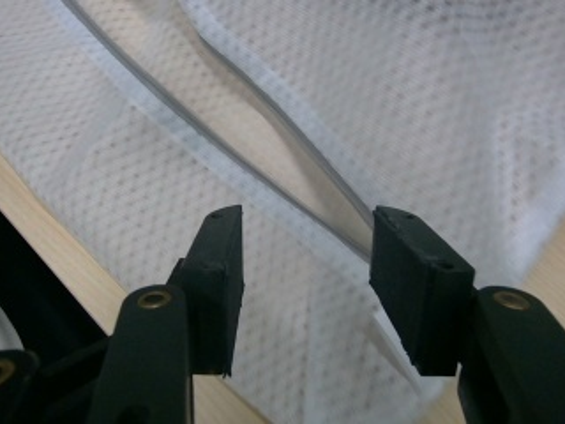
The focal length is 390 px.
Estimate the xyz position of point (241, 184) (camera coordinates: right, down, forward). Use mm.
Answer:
(-20, -13, 188)

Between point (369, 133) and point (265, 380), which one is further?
point (369, 133)

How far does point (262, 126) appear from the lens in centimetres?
19.8

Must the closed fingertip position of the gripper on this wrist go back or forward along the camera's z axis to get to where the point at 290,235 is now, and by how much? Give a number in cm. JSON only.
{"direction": "forward", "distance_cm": 6.9}

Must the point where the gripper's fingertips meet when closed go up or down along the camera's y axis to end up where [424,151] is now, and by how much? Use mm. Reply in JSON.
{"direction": "up", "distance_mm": 37}

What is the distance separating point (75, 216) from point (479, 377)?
0.591 ft

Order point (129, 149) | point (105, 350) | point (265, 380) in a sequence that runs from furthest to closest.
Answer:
point (129, 149), point (265, 380), point (105, 350)

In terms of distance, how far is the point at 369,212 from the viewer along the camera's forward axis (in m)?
0.184

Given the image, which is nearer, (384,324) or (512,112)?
(384,324)

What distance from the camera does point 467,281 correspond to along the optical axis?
0.072 m

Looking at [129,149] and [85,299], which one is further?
[129,149]

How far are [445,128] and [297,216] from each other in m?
0.091

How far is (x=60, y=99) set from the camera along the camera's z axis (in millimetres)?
202

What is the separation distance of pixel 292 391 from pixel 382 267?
0.305 ft

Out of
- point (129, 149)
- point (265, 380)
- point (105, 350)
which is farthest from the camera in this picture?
point (129, 149)

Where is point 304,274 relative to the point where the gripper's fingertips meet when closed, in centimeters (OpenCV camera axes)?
(0.3, 2.2, 6.4)

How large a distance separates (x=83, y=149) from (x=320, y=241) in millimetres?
128

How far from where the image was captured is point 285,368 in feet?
0.539

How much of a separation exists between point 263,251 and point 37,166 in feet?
0.402

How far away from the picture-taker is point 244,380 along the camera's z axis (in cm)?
16.3

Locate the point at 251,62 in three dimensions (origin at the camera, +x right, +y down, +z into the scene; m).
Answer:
(-0.017, -0.081, 0.208)

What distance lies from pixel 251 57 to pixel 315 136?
0.059 m

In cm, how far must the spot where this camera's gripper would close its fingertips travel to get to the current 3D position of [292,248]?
6.8

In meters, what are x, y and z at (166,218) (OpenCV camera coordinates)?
(-0.056, 0.003, 0.184)

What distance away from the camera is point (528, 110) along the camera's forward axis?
203 millimetres

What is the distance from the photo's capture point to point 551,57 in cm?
21.1

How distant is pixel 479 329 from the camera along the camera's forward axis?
0.215 ft
